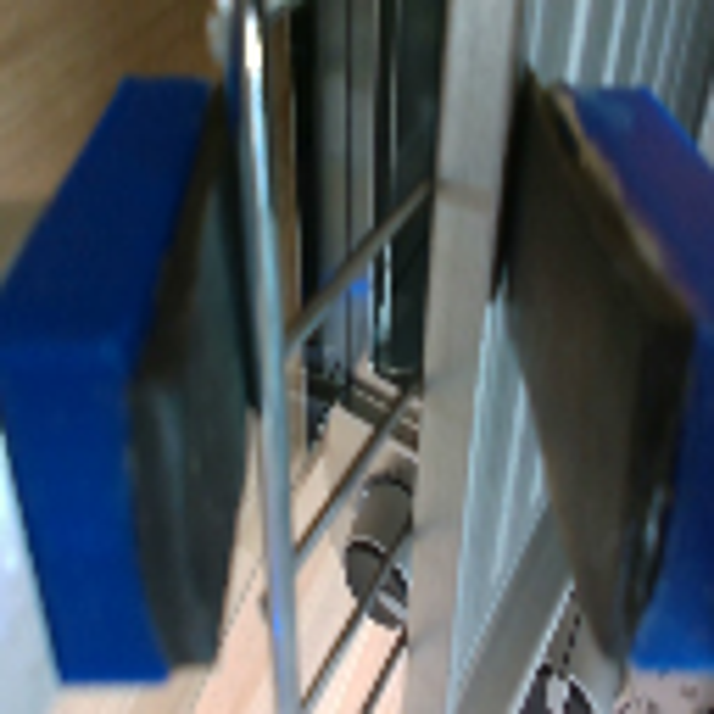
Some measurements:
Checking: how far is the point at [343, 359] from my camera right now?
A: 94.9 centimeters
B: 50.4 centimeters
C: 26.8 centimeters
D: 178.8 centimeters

C

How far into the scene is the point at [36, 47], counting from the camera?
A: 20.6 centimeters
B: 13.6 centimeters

B

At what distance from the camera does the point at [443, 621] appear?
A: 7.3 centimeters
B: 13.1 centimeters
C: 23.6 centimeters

B

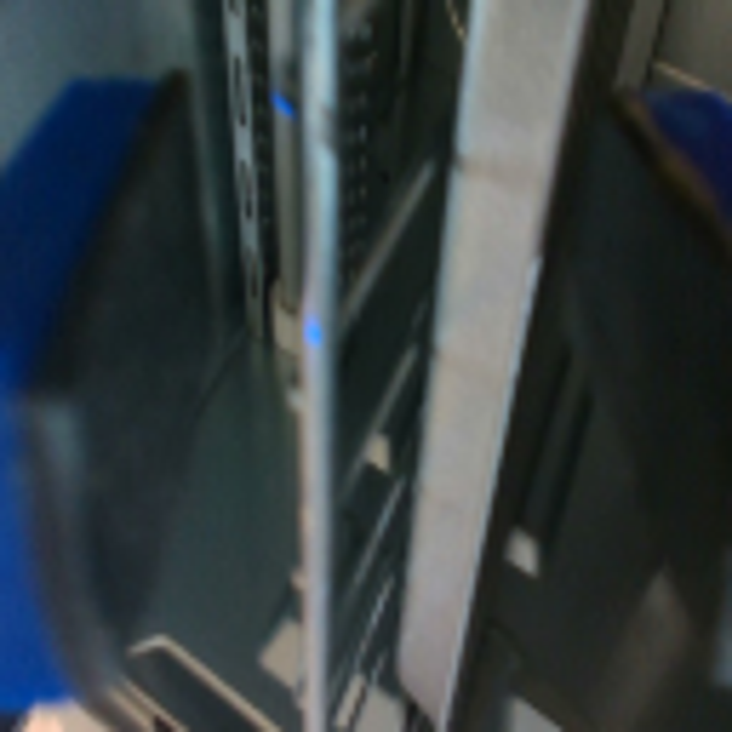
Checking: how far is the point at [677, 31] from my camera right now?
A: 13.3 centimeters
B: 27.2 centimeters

B

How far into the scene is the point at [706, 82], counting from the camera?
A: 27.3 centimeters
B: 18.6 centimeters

A

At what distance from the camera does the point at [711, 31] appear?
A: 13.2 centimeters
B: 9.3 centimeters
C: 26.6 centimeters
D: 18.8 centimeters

C

